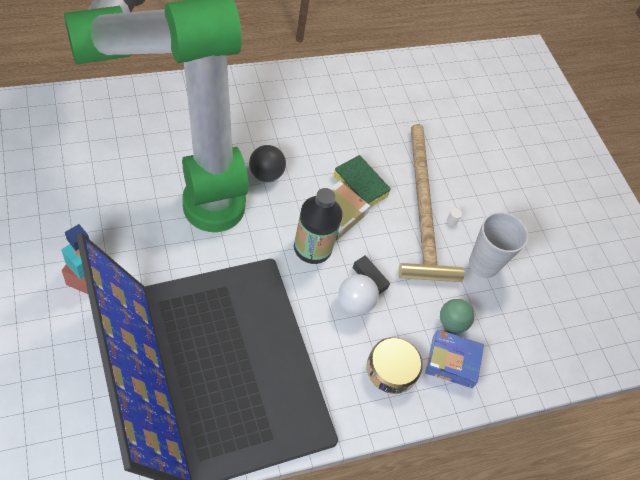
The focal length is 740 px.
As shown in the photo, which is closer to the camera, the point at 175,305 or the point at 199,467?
the point at 199,467

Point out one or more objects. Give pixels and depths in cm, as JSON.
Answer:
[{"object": "laptop", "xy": [205, 370], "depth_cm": 112.4}, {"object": "cup", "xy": [502, 237], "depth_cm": 128.2}]

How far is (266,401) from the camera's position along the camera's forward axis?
3.646 feet

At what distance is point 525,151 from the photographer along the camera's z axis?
1.471m

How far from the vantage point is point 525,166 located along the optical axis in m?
1.450

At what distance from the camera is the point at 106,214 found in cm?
126.0

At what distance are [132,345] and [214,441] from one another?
0.187 metres

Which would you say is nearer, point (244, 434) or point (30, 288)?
point (244, 434)

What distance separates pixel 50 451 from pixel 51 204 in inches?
16.76

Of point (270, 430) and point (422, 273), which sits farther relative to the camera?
point (422, 273)

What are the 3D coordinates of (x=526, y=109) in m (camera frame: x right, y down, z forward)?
(0.431, -0.272, 1.534)

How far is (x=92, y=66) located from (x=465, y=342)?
1809 mm

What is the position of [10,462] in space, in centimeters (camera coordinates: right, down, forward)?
(-43.2, 31.0, 102.6)

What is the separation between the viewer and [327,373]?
1162 mm

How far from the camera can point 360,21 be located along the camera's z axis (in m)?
2.797

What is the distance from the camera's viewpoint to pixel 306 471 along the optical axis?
1094mm

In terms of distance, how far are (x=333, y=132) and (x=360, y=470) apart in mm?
931

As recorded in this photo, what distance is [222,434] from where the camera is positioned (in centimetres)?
107.5
